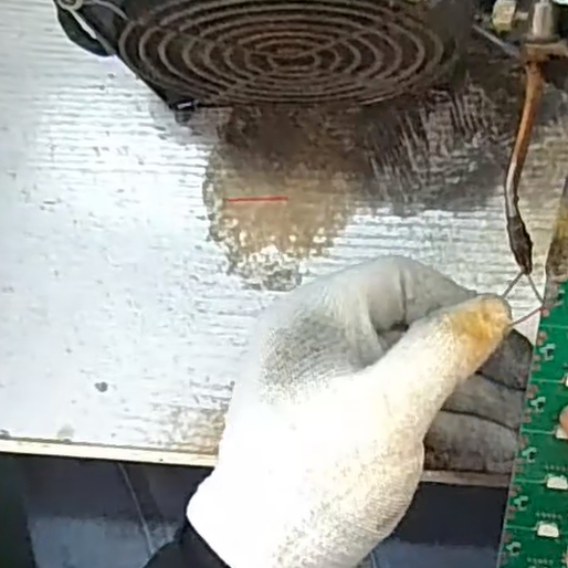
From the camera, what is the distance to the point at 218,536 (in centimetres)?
23.1

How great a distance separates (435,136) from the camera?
0.316 metres

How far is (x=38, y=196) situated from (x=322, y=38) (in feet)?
0.502

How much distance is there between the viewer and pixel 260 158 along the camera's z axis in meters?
0.324

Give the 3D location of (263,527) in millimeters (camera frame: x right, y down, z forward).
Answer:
(-6, 73, 223)

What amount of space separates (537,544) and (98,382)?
0.623 ft

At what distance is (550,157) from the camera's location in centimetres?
30.9

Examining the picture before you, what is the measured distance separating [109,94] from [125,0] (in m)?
0.109

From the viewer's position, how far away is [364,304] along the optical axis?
0.246 metres

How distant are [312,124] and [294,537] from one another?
177 millimetres

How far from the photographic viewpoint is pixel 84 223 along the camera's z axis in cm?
33.0

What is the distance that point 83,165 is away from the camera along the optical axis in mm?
333

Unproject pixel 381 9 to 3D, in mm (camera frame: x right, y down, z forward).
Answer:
(30, -82, 225)

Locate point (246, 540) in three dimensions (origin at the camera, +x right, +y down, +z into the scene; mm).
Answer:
(-11, 78, 225)

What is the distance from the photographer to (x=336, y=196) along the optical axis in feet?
1.047

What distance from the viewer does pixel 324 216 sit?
0.319 metres
